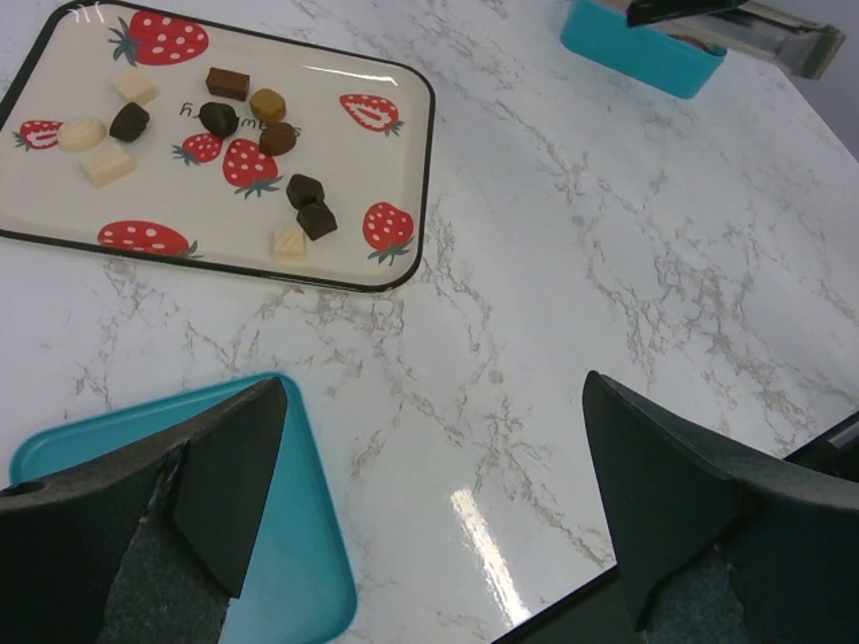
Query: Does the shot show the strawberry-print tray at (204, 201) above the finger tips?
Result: Yes.
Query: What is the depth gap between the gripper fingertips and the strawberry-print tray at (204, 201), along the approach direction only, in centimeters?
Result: About 27.9 cm along the axis.
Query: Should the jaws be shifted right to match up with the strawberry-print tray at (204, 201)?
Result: no
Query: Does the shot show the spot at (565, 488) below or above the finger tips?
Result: In the shot, the spot at (565, 488) is below the finger tips.
